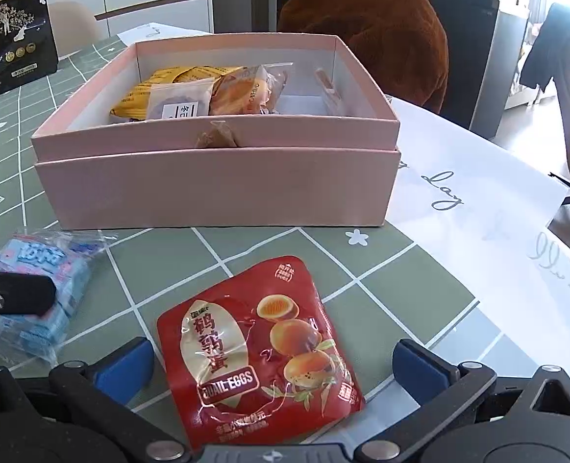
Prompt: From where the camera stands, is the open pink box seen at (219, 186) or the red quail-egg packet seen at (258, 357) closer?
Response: the red quail-egg packet

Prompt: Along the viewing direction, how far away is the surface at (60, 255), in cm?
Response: approx. 16.1 centimeters

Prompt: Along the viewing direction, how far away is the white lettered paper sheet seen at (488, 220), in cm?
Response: approx. 22.0 centimeters

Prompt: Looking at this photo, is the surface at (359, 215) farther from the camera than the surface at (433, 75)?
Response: nope

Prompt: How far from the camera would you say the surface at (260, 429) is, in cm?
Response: approx. 11.8 centimeters

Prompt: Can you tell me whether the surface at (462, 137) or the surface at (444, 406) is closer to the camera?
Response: the surface at (444, 406)

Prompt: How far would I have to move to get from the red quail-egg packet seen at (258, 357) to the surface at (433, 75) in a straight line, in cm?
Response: approx. 84.5 centimeters

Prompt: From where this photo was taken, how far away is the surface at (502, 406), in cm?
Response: approx. 7.4 centimeters

